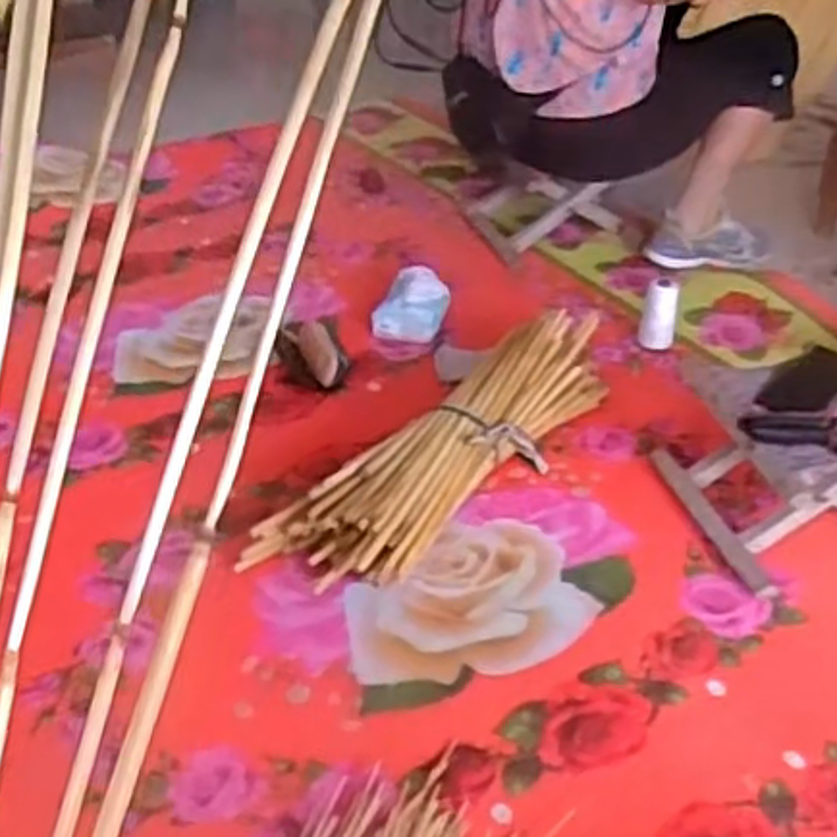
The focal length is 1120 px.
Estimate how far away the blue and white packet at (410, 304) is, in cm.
183.9
